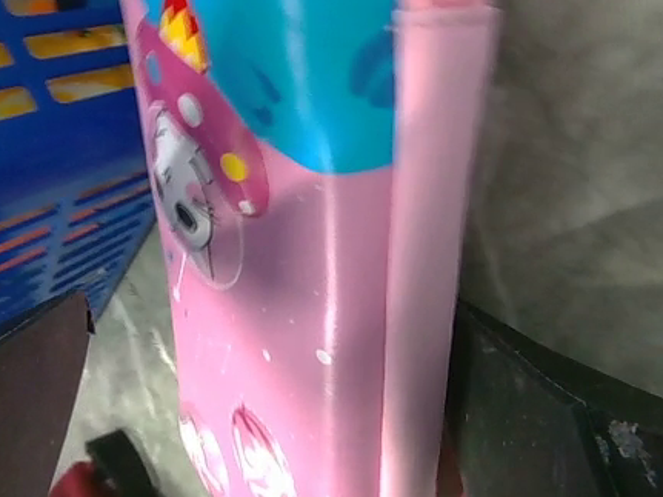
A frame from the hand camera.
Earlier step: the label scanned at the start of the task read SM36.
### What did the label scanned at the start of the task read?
It read SM36.

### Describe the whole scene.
A shiny pink item with blue, magenta and yellow printed decorations fills the middle of the view, between dark gripper parts at the left and right edges. A blue plastic basket with slotted sides stands at the upper left, with yellow and orange colors showing through its openings. The surface behind them is a mottled grey.

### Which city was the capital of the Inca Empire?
Cusco was the capital of the Inca Empire.

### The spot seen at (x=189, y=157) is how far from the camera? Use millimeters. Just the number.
130

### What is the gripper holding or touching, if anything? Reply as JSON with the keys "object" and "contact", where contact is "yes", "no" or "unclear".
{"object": "glossy pink item with colorful cartoon-style printing", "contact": "unclear"}

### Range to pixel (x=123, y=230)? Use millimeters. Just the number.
234

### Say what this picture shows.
A glossy pink item with colorful cartoon-style printing is seen up close between dark gripper fingers, with a blue slotted basket beside it.

